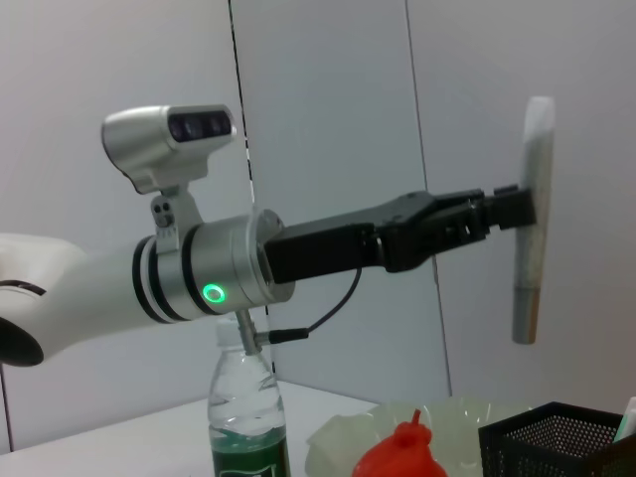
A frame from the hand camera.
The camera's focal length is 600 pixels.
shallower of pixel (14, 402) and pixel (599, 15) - pixel (599, 15)
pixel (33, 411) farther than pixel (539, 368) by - 22.5 cm
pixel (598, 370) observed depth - 57.3 cm
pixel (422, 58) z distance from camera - 69.6 cm
